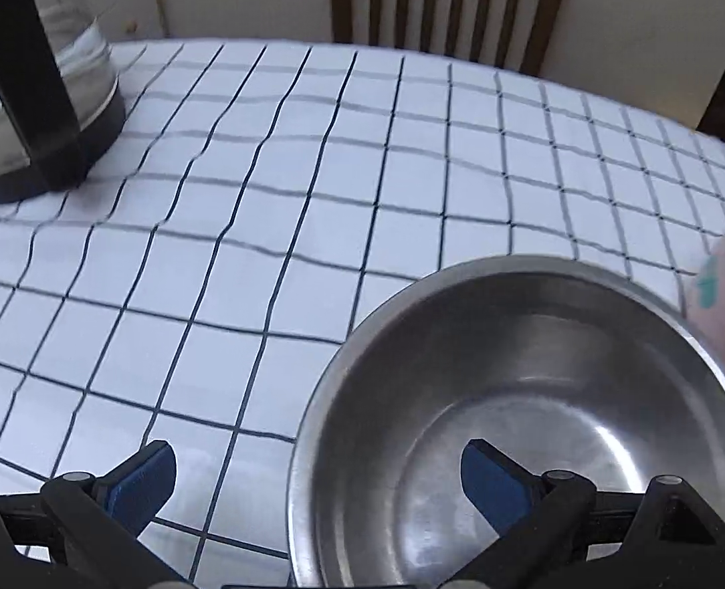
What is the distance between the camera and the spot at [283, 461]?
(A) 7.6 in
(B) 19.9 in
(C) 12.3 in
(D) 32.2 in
A

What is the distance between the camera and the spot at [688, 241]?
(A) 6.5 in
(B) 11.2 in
B

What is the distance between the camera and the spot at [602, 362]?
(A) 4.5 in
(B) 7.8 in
B

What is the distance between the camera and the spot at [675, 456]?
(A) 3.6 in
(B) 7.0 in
B

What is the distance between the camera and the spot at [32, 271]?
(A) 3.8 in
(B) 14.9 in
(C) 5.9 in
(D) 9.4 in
D

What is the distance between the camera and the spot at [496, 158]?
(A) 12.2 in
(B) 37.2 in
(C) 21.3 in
A

